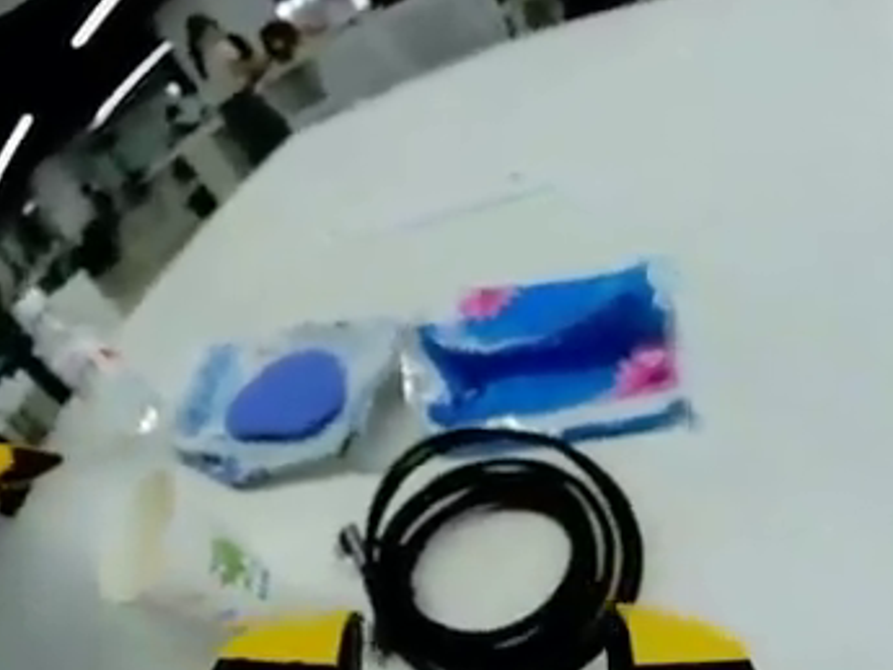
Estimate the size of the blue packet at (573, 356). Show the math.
Actual span ≈ 13.6 cm
Endpoints: (406, 383), (674, 341)
Span in pixels = √((674 − 406)² + (383 − 341)²) = 271 px
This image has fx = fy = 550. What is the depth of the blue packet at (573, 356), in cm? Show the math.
Distance from the camera = focal length × actual span ÷ span in pixels = 550 × 13.6 ÷ 271 = 27.6 cm
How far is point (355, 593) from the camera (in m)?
0.237
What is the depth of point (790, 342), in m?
0.221
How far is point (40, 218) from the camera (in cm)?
358.1
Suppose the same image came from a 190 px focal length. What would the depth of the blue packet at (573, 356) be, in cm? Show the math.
Distance from the camera = focal length × actual span ÷ span in pixels = 190 × 13.6 ÷ 271 = 9.5 cm
